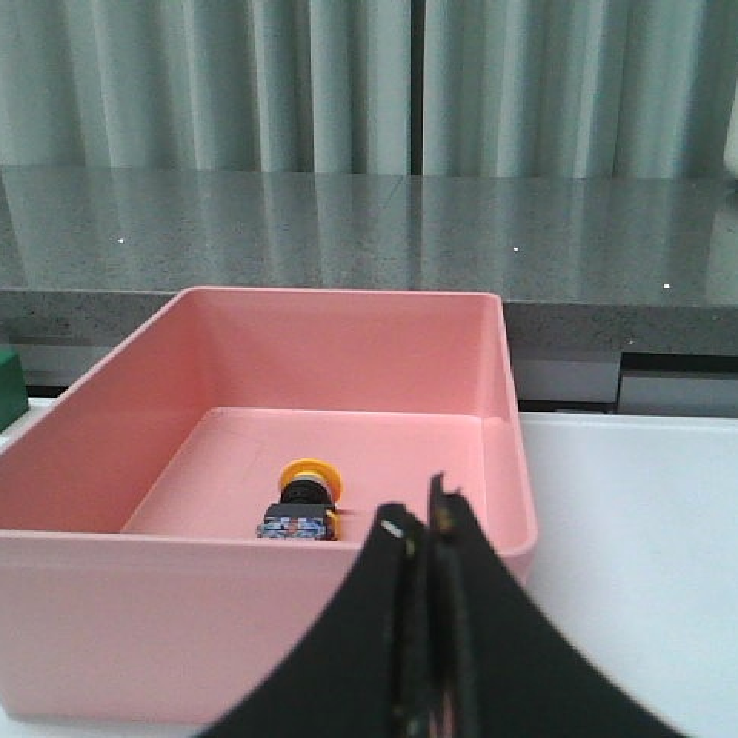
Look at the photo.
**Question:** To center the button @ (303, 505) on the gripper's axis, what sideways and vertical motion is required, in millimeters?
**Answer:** Left by 65 millimeters / down by 158 millimeters.

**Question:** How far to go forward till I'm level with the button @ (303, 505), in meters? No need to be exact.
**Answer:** Approx. 0.27 meters.

